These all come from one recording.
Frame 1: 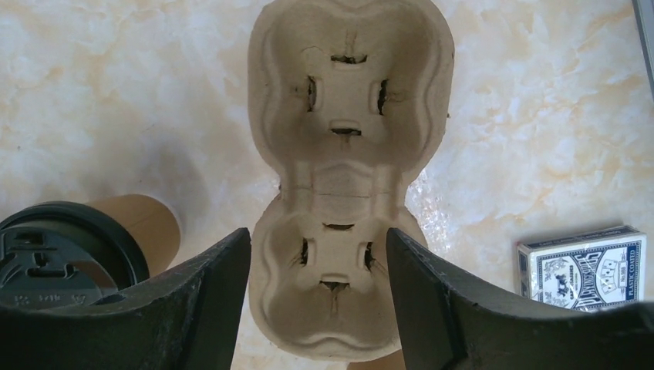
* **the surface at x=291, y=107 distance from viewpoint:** 7.7 in
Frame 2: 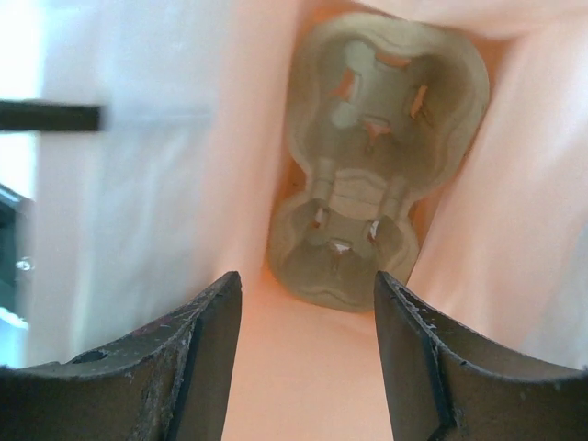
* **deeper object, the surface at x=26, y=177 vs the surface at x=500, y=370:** The surface at x=26, y=177
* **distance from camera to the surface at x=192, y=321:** 3.7 in
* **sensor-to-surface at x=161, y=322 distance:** 3.7 in
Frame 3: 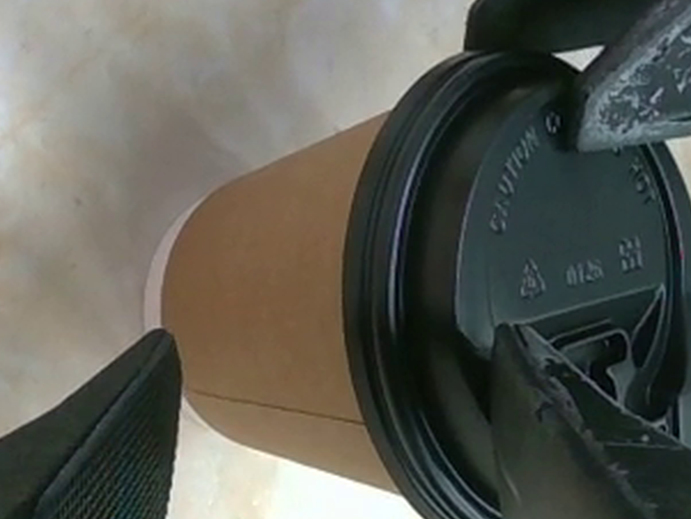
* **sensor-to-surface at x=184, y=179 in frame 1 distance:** 10.5 in
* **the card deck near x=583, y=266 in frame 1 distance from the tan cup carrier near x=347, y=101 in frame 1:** 9.1 in
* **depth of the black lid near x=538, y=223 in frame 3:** 6.4 in
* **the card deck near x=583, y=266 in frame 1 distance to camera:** 10.4 in
